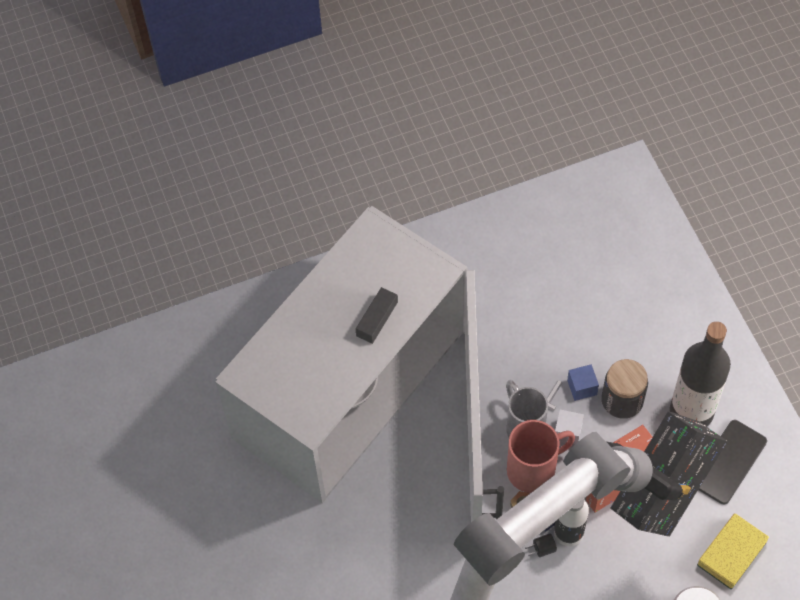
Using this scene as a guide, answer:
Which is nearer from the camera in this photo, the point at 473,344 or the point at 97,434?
the point at 473,344

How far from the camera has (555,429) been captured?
2.799 metres

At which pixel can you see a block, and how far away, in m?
(376,315), 2.670 m

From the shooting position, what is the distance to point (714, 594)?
104.86 inches

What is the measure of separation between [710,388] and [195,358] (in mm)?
887

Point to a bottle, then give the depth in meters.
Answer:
(572,525), 2.659 meters

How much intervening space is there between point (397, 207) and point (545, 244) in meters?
0.833

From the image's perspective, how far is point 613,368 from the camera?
2.789m

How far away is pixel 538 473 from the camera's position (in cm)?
271.7

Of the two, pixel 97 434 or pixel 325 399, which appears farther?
pixel 97 434

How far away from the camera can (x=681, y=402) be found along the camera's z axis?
2.768 meters

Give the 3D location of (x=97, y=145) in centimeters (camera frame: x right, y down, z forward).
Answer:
(-70.3, -35.9, 389.5)

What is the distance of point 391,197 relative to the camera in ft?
12.494

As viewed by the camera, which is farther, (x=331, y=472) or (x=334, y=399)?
(x=331, y=472)

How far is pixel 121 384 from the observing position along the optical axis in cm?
290.3

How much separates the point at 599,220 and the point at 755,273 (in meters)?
0.785

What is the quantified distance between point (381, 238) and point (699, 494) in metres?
0.677

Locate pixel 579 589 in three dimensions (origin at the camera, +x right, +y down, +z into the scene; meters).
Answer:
(0.290, 0.468, 2.709)

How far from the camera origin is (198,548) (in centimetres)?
275.8
